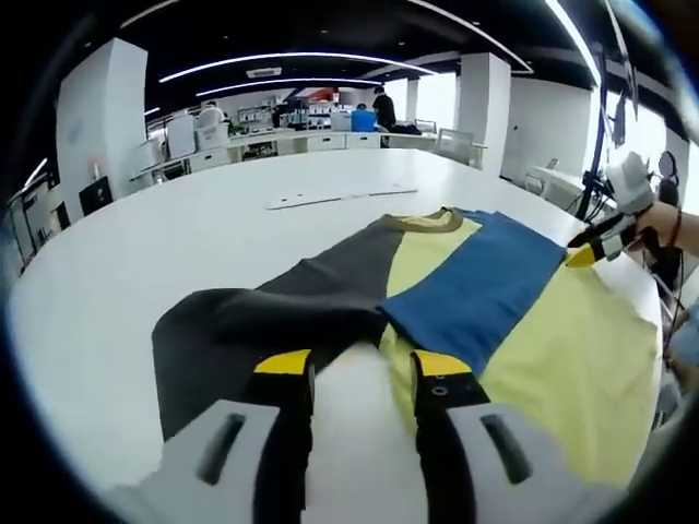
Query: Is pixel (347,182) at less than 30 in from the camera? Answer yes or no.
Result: yes
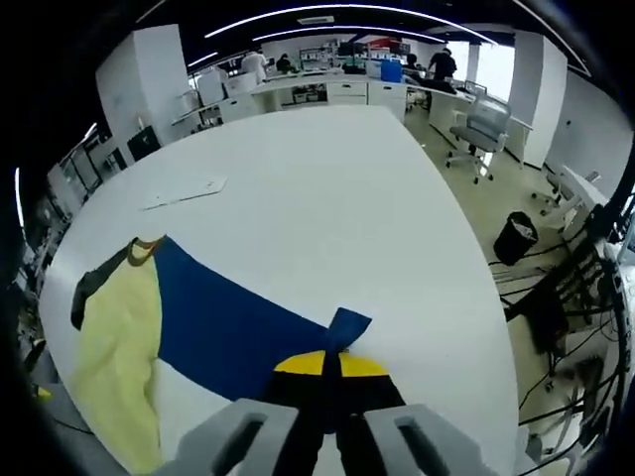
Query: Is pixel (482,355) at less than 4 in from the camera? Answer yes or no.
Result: no
